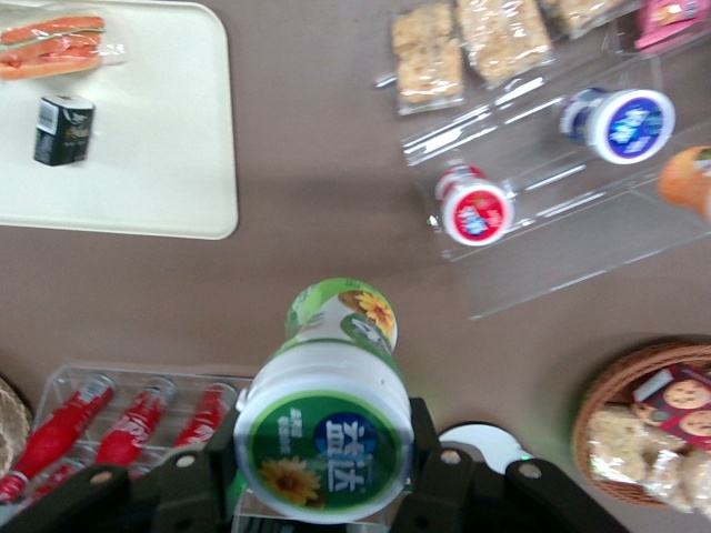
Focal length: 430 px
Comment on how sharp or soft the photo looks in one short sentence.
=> The photo looks somewhat soft and blurry, with little fine detail.
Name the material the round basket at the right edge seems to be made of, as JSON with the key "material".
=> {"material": "wicker"}
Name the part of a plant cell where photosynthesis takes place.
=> The chloroplast
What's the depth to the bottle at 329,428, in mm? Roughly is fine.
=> 121
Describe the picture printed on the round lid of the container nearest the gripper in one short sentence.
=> The lid shows a yellow flower on a green background.
